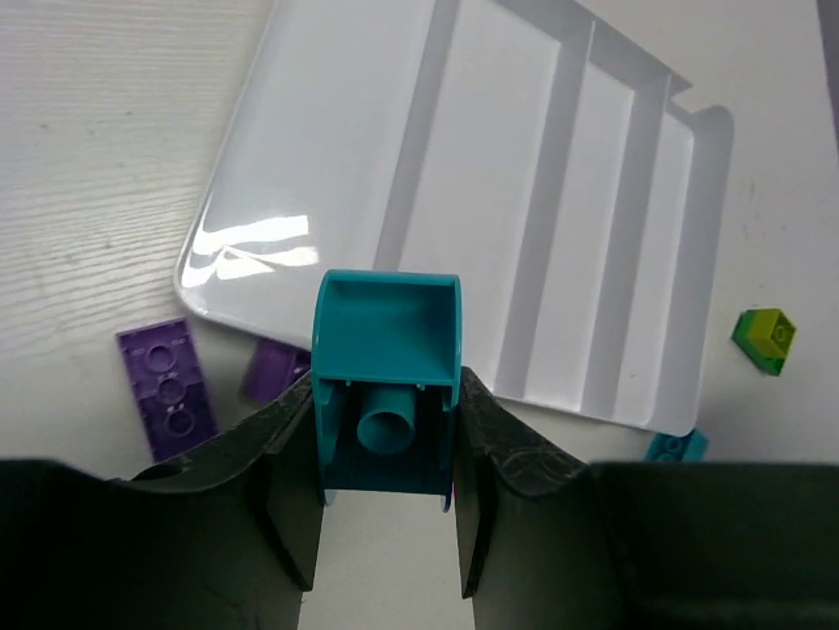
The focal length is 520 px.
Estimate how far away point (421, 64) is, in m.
0.319
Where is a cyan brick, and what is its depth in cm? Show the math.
Position in the image: (388, 328)
Edge pixels: (380, 490), (390, 273)
Size in the image = √((390 − 380)² + (490 − 273)²) = 217 px
Real size ≈ 5.5 cm
Distance from the camera = focal length × real size / size in the image = 520 × 5.5 / 217 = 13.2 cm
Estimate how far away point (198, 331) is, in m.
0.265
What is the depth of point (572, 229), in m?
0.376
